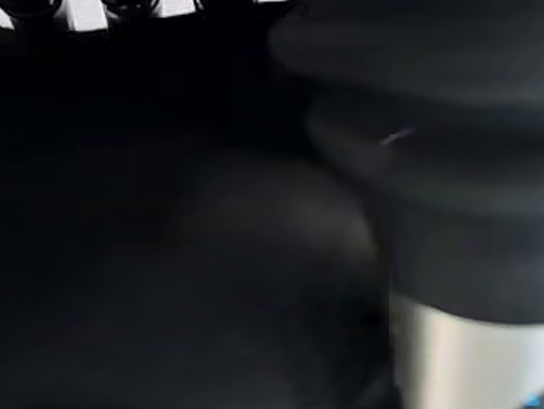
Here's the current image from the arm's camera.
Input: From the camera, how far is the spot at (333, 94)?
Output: The depth is 0.065 metres.
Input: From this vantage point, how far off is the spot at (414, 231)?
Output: 0.064 metres.
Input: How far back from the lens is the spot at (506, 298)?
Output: That's 0.065 metres.
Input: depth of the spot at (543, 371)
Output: Close to 0.070 metres.
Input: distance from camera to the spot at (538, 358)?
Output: That's 0.069 metres.
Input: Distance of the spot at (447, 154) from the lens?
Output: Close to 0.058 metres.
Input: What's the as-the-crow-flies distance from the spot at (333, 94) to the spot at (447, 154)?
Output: ~0.015 metres
